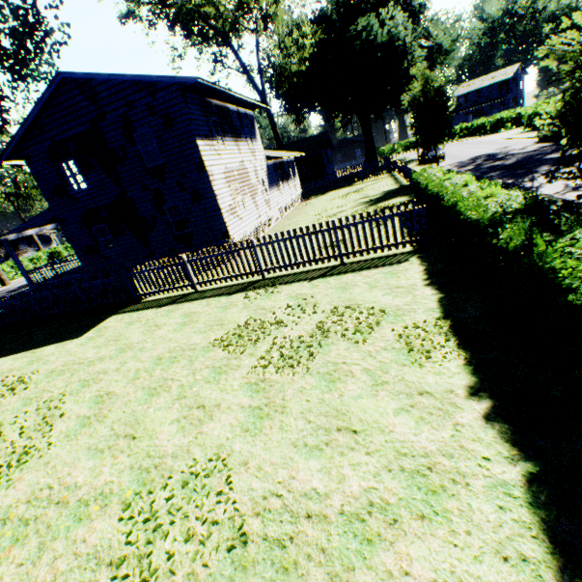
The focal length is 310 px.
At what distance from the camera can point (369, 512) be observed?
3419 mm

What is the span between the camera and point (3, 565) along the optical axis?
4.07m

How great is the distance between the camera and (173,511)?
4095 mm

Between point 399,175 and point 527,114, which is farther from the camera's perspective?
point 527,114

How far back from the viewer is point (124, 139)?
15.2 metres

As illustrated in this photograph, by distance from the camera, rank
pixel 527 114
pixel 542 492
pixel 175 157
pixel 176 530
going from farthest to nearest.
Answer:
pixel 527 114 > pixel 175 157 > pixel 176 530 > pixel 542 492

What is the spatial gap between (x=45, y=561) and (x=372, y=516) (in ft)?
13.6

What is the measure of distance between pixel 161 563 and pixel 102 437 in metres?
3.18

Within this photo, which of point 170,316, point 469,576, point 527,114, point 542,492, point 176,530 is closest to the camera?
point 469,576

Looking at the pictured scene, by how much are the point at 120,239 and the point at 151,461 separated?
1585cm

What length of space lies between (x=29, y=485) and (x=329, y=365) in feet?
18.2

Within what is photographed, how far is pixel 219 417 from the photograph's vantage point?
5.51 meters

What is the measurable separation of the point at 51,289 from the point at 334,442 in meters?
16.3

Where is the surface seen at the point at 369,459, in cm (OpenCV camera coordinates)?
(101, 218, 398)

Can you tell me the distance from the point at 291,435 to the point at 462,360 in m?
3.07

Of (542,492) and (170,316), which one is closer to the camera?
(542,492)

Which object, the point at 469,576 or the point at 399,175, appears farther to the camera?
the point at 399,175

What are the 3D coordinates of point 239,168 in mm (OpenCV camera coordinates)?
(-3110, -7447, 18779)

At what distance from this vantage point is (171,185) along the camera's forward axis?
1573 centimetres

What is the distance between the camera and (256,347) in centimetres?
740

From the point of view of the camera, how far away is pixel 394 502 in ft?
11.3

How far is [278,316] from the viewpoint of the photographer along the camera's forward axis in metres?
8.68

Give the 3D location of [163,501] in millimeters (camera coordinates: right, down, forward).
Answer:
(-1754, 2895, 4268)
